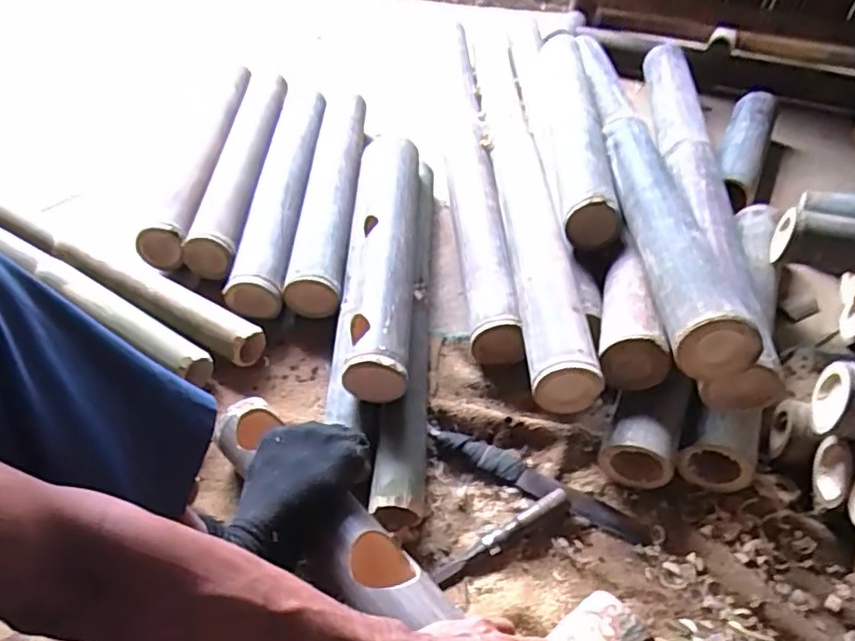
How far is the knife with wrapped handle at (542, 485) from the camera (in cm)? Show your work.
Edge pixels: (427, 431), (651, 535)
Actual span ≈ 28.6 cm
Span in pixels = √((651 - 427)² + (535 - 431)²) = 247 px
Focal length ≈ 630 px
Distance = focal length × actual span / span in pixels = 630 × 28.6 / 247 = 72.9 cm
